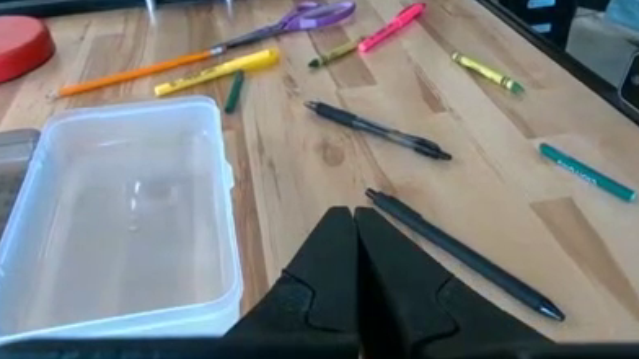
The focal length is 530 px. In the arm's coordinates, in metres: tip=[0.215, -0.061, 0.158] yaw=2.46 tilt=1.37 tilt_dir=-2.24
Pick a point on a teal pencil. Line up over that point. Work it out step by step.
Teal pencil: at (592, 175)
Where the gripper would land: below the image
Offset right in the image ≈ 0.180 m
Offset up in the image ≈ 0.226 m
Image right, in the arm's axes = (cos(yaw), sin(yaw)) = (cos(2.46), sin(2.46)) = (-0.777, 0.630)
Image up, in the arm's axes = (-sin(yaw), cos(yaw)) = (-0.630, -0.777)
Move = offset right · image right + offset up · image up = 0.180 · (-0.777, 0.630) + 0.226 · (-0.630, -0.777) = (-0.282, -0.062) m
New position = tip + move = (0.215, -0.061) + (-0.282, -0.062) = (-0.067, -0.123) m
Length of the move = √((-0.282)² + (-0.062)²) = 0.289 m
Lined up before the move (within 0.02 m)? 0.289 ≥ 0.02, so no
